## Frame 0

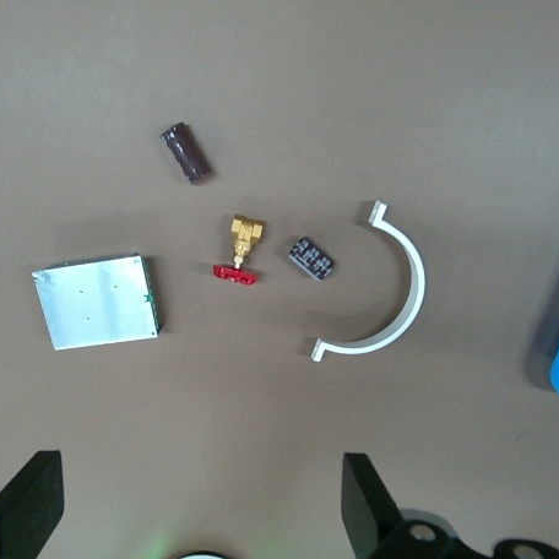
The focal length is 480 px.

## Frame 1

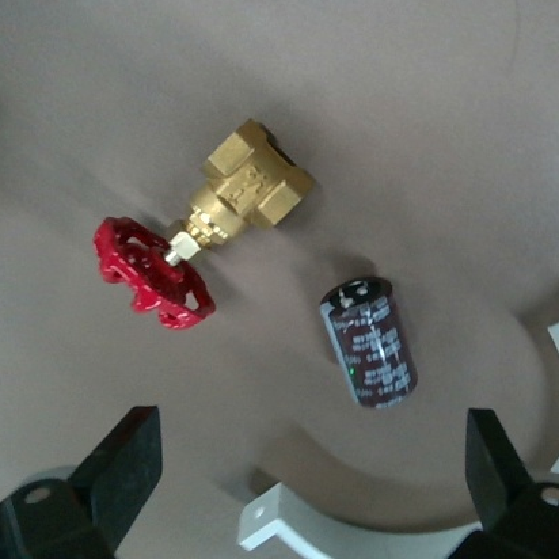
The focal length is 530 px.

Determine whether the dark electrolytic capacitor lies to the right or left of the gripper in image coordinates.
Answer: right
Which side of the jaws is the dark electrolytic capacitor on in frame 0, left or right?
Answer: left
